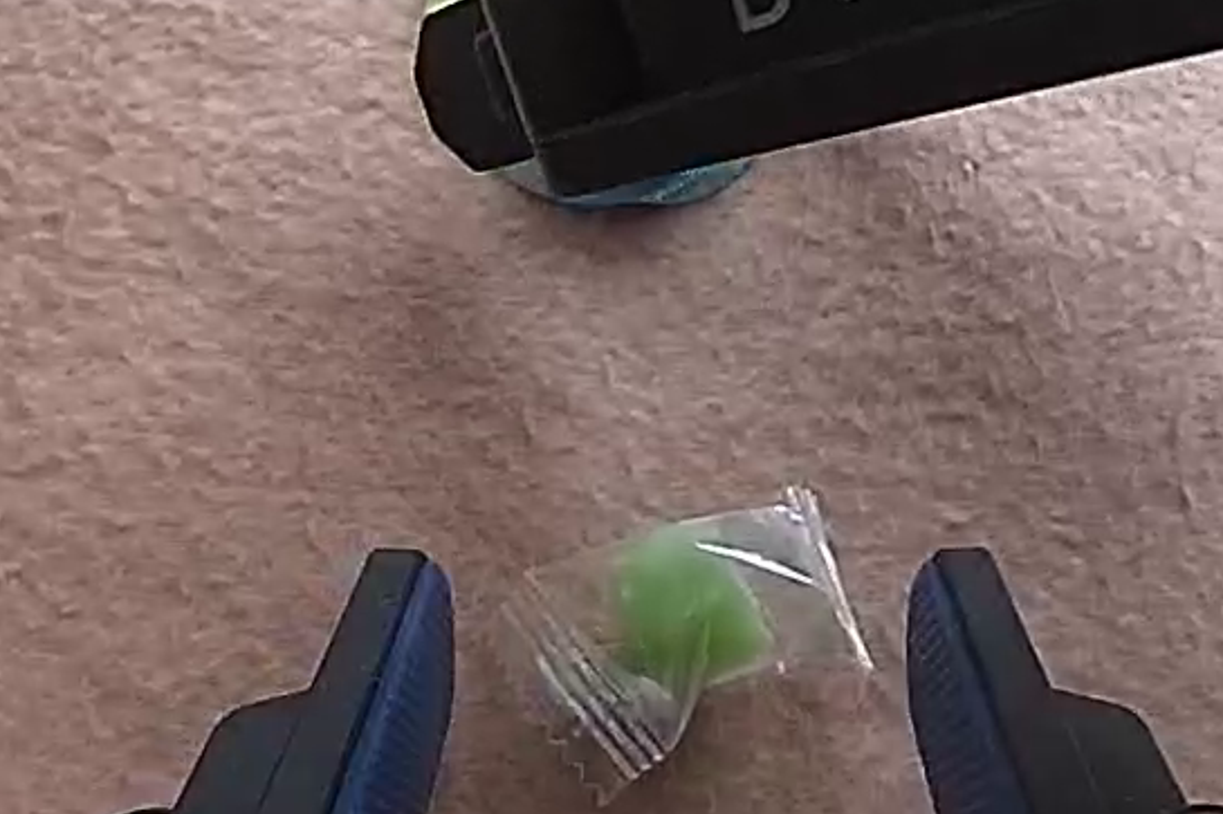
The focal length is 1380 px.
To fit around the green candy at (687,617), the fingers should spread 1.3 centimeters.
